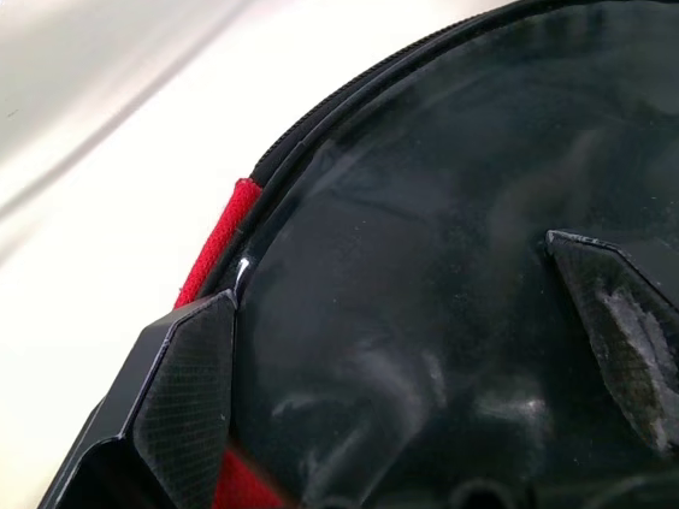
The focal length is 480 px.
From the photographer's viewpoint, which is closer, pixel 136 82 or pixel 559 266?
pixel 559 266

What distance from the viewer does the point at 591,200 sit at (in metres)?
0.106

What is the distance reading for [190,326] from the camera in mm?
79

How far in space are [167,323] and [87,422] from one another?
19 millimetres

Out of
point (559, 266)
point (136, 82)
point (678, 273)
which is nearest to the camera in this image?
point (678, 273)

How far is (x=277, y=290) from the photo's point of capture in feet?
0.329

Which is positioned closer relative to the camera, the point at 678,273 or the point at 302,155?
the point at 678,273

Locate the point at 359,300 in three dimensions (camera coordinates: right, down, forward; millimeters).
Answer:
(4, 10, 99)

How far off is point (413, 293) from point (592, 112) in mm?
63

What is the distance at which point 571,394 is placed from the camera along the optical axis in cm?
8.8

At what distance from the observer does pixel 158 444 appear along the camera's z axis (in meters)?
0.063

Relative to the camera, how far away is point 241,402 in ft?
0.303

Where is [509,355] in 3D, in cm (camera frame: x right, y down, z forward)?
(3.3, 2.0, 9.3)

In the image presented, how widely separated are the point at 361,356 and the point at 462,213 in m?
0.039

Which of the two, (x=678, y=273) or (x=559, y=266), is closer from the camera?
(x=678, y=273)

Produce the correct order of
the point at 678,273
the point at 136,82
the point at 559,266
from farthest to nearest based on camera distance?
the point at 136,82, the point at 559,266, the point at 678,273

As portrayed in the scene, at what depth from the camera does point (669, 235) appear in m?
0.101

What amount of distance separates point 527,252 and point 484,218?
0.012 metres

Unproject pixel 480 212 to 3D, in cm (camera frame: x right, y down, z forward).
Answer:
(3.1, -0.9, 10.6)

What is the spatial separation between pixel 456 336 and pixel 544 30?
8.0 cm

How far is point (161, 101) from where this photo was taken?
159mm

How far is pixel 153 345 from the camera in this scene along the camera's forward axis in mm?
71

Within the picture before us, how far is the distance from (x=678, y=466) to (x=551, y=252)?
0.141 ft
